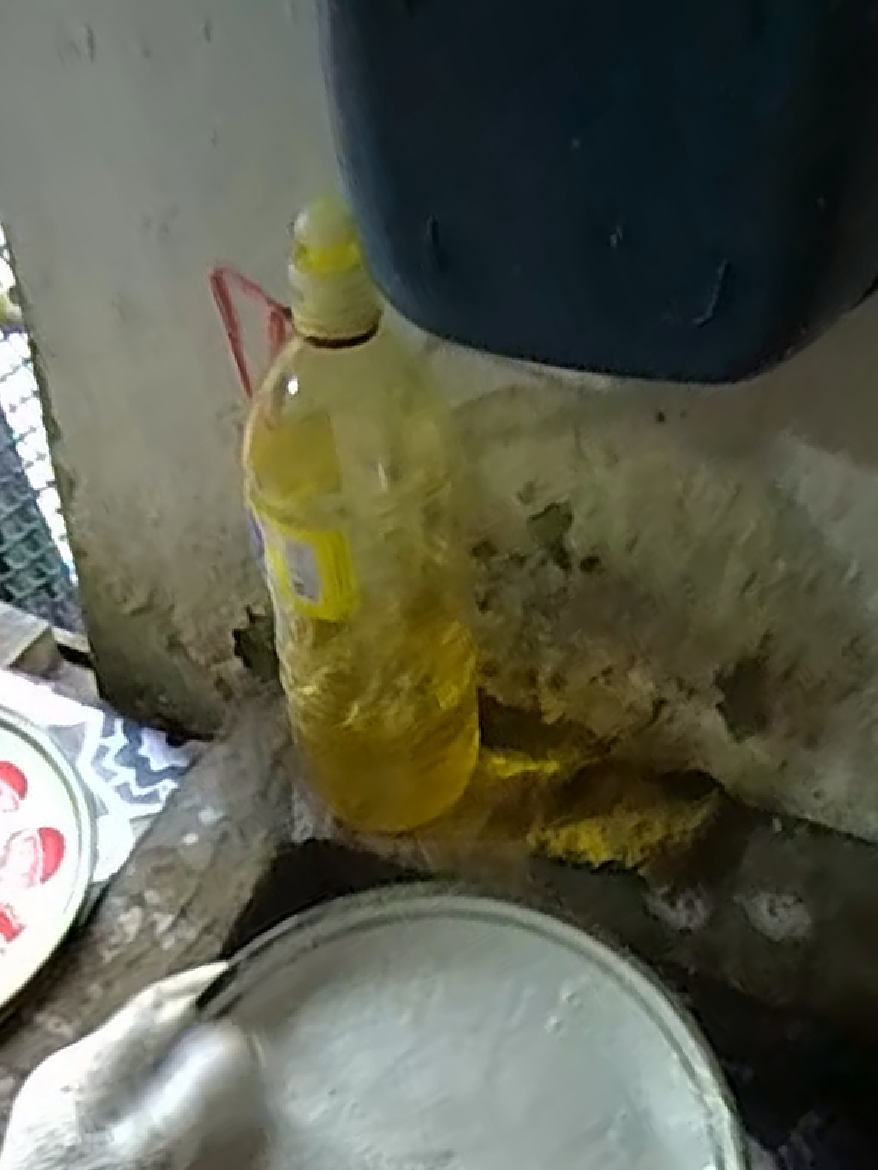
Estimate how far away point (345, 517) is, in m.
0.465
